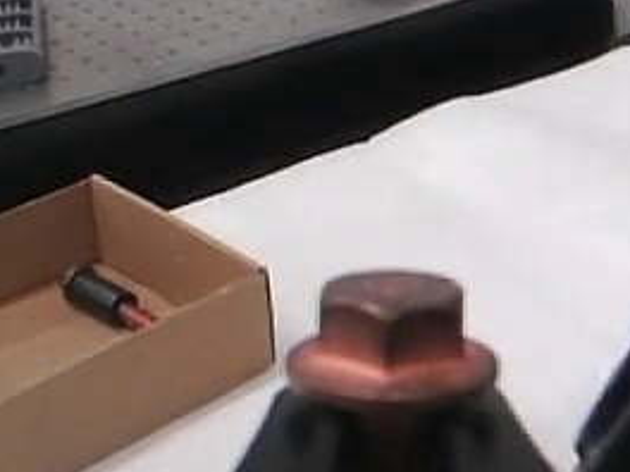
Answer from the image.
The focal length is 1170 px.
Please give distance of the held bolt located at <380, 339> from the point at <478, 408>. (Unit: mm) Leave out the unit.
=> 13
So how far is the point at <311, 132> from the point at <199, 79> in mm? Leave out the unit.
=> 100
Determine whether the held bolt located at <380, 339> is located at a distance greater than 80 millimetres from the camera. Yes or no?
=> yes
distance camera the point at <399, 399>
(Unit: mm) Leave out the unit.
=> 100
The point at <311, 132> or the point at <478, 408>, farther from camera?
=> point at <311, 132>
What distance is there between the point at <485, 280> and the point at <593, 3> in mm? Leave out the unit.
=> 421
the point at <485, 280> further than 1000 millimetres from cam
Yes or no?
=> no
